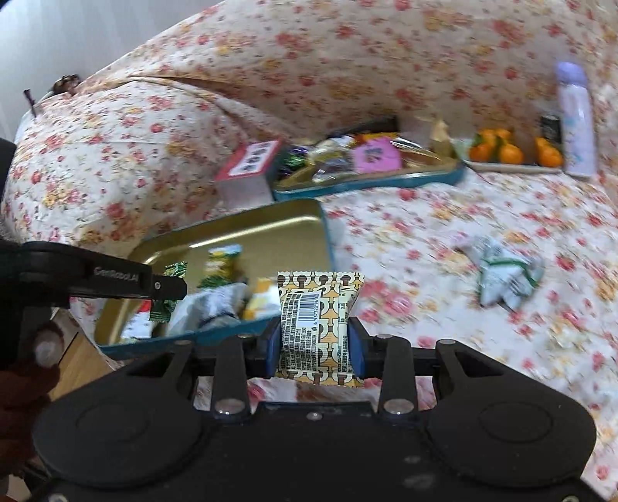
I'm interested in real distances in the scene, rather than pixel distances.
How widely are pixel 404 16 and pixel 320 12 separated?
14.0cm

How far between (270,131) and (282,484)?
600 millimetres

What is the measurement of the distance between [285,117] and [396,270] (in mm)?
426

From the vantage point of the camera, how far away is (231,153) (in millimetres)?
547

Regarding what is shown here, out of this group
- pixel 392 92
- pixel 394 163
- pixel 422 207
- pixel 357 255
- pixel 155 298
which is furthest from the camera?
pixel 392 92

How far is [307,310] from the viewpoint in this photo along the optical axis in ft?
0.459

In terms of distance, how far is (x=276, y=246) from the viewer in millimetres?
371

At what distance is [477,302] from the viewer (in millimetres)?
227

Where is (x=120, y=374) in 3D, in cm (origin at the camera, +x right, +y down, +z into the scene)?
(-5.2, 3.2, 5.8)

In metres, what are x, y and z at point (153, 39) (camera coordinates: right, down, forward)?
(-0.372, -0.488, 0.444)

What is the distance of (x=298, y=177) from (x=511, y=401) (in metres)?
0.434

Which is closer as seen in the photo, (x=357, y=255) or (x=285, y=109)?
(x=357, y=255)

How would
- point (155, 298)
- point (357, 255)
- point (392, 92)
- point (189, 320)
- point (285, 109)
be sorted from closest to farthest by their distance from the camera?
point (155, 298) → point (189, 320) → point (357, 255) → point (392, 92) → point (285, 109)

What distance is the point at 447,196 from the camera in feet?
1.158

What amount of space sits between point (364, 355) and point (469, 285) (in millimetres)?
195

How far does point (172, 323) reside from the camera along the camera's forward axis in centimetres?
27.3

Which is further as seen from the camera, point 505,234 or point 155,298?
point 505,234

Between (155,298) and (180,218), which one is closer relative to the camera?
(155,298)

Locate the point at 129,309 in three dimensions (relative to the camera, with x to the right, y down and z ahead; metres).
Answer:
(-0.264, 0.080, 0.340)

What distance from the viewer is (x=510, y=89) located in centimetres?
36.6

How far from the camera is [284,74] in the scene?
453 millimetres

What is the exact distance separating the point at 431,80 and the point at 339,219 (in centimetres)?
31.5

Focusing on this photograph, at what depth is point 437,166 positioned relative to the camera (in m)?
0.373
